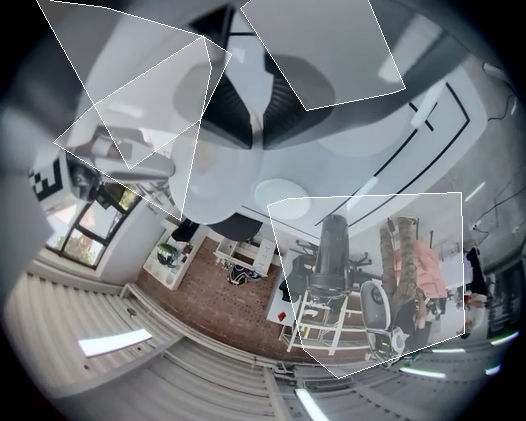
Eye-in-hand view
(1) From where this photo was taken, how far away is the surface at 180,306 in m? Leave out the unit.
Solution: 2.1
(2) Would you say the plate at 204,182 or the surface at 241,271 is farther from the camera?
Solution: surface at 241,271
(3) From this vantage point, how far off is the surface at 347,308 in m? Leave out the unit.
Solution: 2.1
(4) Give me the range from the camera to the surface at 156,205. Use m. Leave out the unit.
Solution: 2.4
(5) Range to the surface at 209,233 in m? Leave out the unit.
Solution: 3.1
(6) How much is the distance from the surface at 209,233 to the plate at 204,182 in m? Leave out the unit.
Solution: 3.3
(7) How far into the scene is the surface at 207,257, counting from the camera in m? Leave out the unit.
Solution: 2.8
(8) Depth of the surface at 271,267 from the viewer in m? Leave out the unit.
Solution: 2.9
